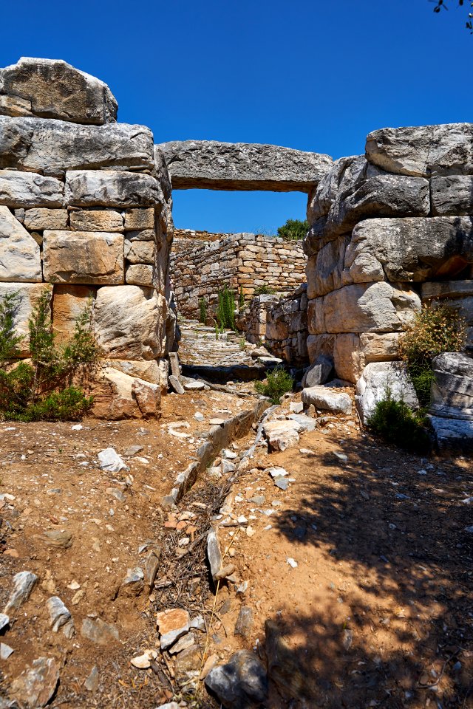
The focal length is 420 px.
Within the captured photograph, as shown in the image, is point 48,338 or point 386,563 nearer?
point 386,563

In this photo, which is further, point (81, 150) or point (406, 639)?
point (81, 150)

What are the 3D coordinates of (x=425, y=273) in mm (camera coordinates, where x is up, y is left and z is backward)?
(923, -2153, -4801)

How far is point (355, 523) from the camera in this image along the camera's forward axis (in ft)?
8.80

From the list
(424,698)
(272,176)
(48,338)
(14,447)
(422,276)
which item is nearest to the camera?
(424,698)

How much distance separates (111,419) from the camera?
4.16 meters

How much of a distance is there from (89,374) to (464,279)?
425 centimetres

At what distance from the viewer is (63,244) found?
4.15 metres

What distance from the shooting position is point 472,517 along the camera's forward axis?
2707 millimetres

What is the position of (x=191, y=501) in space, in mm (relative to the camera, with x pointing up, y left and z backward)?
(-1121, 340, -3201)

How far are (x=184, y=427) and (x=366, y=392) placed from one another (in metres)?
1.95

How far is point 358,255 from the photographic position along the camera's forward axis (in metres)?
4.73

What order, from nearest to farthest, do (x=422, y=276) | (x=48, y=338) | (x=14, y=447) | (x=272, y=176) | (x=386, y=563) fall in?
(x=386, y=563) → (x=14, y=447) → (x=48, y=338) → (x=422, y=276) → (x=272, y=176)

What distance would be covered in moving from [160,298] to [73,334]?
3.35 ft

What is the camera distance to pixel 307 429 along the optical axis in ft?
14.2

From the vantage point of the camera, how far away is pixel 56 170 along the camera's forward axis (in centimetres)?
429

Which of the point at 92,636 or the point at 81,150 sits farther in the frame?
the point at 81,150

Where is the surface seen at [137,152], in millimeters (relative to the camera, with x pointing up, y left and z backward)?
(2091, 1021, -4355)

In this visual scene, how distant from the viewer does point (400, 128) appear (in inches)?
189

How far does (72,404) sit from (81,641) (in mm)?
2398

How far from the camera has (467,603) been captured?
2016mm

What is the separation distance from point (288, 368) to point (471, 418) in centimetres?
396

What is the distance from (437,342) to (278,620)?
3.47 meters
